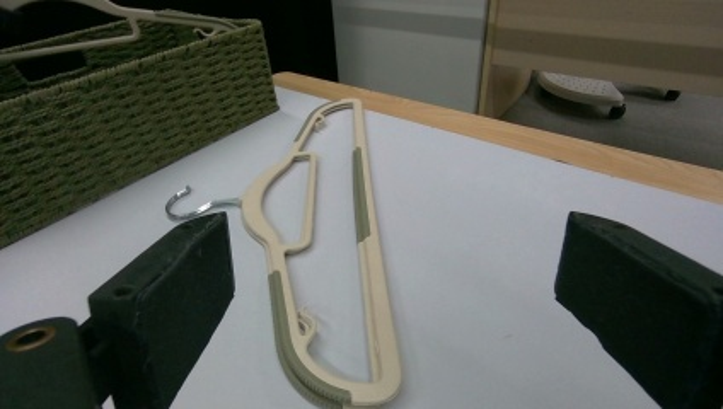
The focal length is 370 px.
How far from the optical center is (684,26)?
103.1 centimetres

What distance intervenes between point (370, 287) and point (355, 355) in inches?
2.04

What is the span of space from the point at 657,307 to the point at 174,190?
42.8cm

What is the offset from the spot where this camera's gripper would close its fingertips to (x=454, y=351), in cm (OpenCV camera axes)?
(5.0, 8.7, 12.2)

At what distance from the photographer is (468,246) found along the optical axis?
303 millimetres

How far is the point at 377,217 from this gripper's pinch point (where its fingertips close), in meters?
0.228

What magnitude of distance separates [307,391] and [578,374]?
16.0 cm

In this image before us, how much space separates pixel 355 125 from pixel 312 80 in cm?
24.9

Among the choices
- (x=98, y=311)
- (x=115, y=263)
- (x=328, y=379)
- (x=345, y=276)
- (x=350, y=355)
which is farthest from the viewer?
(x=115, y=263)

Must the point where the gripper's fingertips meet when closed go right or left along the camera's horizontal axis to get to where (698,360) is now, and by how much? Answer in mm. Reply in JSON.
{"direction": "right", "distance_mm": 47}

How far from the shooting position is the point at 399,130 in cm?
46.2

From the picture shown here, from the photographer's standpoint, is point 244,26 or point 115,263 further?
point 244,26

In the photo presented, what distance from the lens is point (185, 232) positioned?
8.1 centimetres

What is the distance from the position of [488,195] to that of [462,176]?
1.45 inches

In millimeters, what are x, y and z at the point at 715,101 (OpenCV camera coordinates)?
(1586, -461, 1650)

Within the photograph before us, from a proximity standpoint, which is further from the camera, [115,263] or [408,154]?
[408,154]

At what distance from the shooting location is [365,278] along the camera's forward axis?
283 mm

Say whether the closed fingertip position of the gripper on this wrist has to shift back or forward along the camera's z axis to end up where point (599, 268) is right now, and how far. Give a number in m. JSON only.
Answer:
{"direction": "back", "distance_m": 0.031}

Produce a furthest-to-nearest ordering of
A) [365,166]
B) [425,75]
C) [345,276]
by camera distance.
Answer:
[425,75], [365,166], [345,276]

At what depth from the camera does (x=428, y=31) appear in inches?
57.44

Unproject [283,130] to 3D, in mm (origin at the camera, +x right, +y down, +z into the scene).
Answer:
(-103, -99, 495)

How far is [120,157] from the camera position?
0.402 m

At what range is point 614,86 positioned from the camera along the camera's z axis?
177.9cm

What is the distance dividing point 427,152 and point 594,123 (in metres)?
1.543

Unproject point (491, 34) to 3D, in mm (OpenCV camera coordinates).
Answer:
(484, -626, 1360)

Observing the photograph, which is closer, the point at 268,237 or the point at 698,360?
the point at 698,360

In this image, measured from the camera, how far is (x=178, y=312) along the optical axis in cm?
7.0
